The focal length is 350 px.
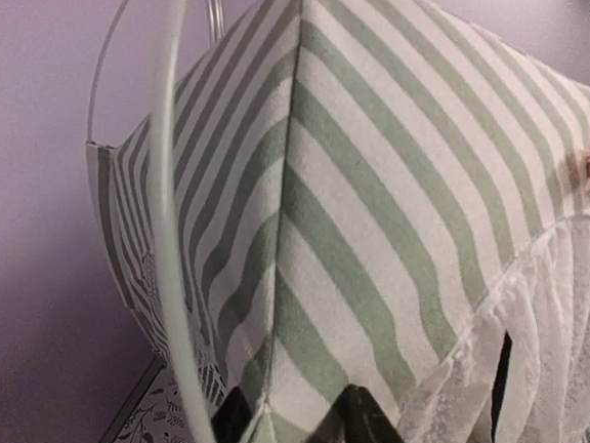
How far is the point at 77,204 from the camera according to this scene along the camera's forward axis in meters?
0.456

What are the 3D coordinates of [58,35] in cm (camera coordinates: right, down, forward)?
(-33.8, -26.6, 37.3)

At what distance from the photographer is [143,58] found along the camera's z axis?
0.569 meters

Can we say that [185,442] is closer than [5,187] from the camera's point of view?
No

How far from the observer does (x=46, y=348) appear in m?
0.387

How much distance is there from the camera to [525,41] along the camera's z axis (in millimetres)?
626

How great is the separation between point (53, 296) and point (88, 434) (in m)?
0.246

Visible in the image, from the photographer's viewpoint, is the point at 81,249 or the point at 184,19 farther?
the point at 184,19

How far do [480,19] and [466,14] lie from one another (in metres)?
0.036

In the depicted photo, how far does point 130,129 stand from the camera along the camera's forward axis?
561mm

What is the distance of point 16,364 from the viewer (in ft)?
1.090

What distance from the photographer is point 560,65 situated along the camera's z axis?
2.041 feet

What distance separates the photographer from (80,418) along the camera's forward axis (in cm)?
42.7

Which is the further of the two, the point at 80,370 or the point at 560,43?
the point at 560,43

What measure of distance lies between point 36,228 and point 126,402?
14.08 inches

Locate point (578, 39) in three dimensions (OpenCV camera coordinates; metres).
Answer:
(0.688, -0.446, 0.575)

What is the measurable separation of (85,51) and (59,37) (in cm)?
5.6

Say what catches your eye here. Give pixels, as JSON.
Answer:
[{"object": "thin white pole", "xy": [169, 239]}]
